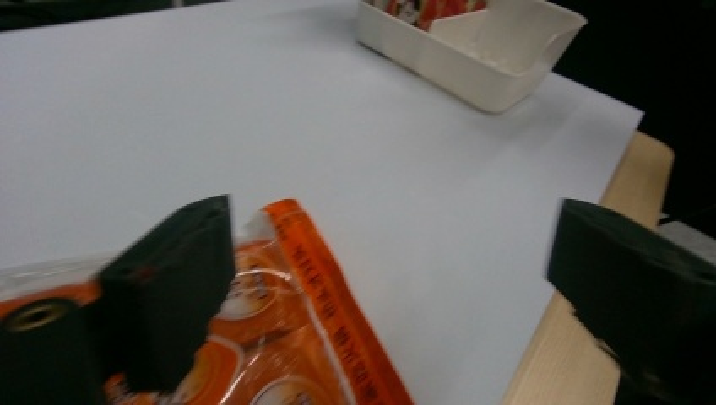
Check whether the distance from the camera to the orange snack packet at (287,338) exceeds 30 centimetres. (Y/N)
N
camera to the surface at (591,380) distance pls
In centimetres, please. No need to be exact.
23 centimetres
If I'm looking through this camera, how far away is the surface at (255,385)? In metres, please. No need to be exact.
0.15 metres
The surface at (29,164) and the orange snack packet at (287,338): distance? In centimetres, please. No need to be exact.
21 centimetres
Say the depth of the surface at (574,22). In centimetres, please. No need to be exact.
40 centimetres
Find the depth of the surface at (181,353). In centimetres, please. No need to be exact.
7 centimetres
